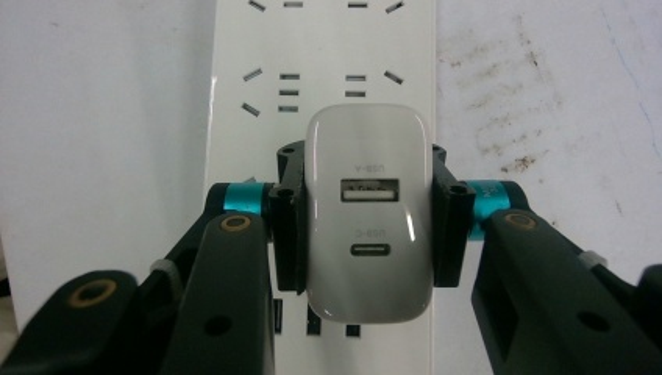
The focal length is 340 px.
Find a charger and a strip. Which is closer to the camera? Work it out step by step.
Charger: pixel (370, 213), depth ≈ 9.3 cm
Strip: pixel (236, 47), depth ≈ 13.1 cm
Comparison: 9.3 < 13.1
Answer: charger
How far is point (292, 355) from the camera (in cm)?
12.0
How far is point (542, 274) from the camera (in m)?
0.06
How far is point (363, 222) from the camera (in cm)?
9.2
